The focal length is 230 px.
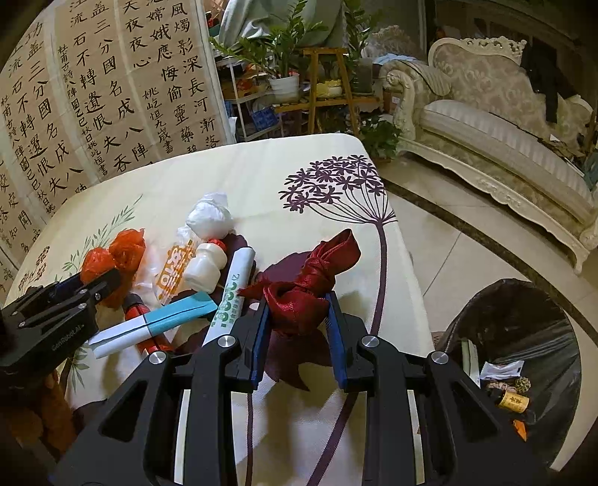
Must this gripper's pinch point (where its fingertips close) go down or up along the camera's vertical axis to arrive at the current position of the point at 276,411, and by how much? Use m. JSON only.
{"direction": "down", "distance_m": 0.056}

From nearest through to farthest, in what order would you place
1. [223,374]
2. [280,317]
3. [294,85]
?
1. [223,374]
2. [280,317]
3. [294,85]

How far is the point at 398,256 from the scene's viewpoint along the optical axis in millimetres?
160

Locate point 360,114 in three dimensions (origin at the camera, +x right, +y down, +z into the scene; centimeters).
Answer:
(59.9, -124.4, 196.9)

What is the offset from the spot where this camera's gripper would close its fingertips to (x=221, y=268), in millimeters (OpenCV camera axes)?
(-58, -17, 31)

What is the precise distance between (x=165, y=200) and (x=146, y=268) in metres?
0.131

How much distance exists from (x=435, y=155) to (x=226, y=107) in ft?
4.060

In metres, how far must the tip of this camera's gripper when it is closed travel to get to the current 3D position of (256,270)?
0.054

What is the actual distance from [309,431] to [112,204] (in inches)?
15.87

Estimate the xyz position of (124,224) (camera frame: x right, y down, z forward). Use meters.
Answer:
(-0.232, -0.022, 0.239)

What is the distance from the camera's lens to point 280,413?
0.325ft

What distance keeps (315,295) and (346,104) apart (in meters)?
1.203

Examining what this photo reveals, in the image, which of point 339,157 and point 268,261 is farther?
point 339,157

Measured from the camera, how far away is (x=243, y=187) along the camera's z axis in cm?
24.8

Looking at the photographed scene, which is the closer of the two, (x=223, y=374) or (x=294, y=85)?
(x=223, y=374)

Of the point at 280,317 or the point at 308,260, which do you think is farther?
the point at 308,260

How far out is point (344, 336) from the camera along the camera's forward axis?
0.273 feet

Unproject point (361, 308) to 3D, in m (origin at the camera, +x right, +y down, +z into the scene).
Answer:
(0.038, 0.042, 0.137)

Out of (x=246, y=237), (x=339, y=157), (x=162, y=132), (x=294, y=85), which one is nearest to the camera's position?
(x=246, y=237)

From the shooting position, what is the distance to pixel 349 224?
0.188m

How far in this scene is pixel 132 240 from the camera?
0.170 metres

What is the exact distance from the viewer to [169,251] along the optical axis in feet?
0.529

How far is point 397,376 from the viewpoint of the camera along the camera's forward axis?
0.191 ft

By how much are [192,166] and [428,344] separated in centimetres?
36.0

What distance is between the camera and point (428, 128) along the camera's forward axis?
1097mm

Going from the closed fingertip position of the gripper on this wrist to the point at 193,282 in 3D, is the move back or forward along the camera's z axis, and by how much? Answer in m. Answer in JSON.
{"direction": "forward", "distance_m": 0.020}

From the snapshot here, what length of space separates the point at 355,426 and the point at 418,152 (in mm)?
1528
